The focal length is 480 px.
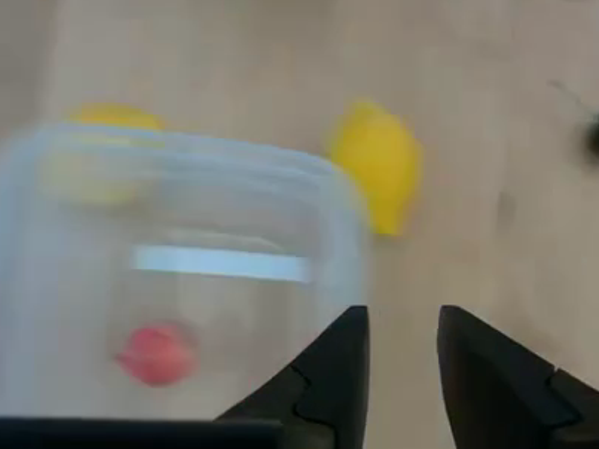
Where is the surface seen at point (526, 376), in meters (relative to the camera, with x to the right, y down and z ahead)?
(0.033, 0.022, 0.067)

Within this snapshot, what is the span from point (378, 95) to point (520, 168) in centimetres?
8.5

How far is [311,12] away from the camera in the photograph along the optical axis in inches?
10.07

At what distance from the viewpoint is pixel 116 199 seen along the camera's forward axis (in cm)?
23.8

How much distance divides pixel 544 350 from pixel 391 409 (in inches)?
3.33

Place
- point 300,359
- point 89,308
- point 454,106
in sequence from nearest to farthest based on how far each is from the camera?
point 300,359 → point 89,308 → point 454,106

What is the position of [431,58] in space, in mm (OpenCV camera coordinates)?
(71, -88, 254)

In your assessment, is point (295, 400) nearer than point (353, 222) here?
Yes

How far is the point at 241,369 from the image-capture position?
226mm

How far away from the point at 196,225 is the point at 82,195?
5.5 cm

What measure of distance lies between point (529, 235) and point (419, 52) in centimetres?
11.3

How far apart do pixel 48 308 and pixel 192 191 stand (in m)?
0.084

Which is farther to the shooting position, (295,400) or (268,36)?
(268,36)

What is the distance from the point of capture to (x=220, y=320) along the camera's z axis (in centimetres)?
23.0

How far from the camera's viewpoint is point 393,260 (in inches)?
9.30

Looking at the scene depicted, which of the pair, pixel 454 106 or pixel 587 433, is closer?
pixel 587 433

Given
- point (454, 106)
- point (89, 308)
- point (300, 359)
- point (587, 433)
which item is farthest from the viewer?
point (454, 106)

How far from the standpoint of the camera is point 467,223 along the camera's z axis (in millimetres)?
240

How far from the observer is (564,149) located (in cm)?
24.8

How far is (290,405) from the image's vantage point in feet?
0.202

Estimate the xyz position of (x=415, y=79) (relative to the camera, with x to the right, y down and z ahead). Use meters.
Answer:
(0.062, -0.076, 0.252)

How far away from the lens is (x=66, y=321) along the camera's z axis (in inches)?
8.98

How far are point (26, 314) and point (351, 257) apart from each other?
0.496 feet
